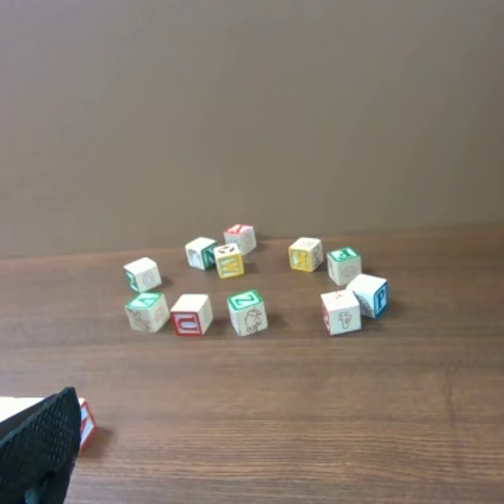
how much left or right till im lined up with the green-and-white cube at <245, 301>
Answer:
5.5 cm to the left.
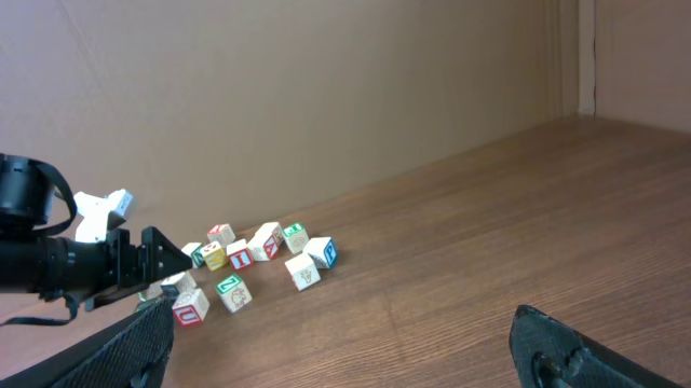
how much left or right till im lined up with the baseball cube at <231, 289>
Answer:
13.7 cm to the left.
